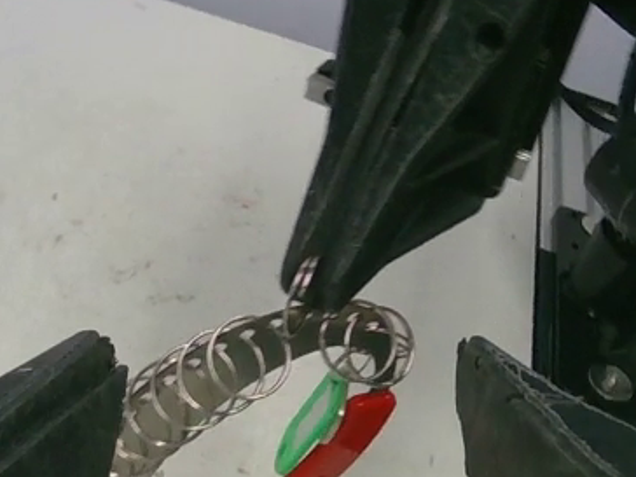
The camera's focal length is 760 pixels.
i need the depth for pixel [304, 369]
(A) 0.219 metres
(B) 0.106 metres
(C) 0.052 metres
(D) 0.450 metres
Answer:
(D)
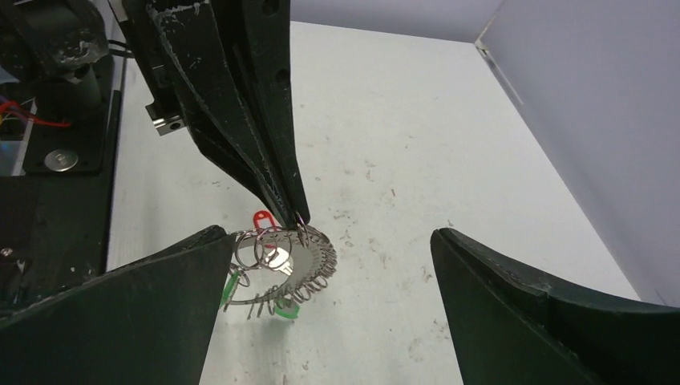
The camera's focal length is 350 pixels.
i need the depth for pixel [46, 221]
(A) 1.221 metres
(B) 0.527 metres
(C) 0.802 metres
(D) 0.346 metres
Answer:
(D)
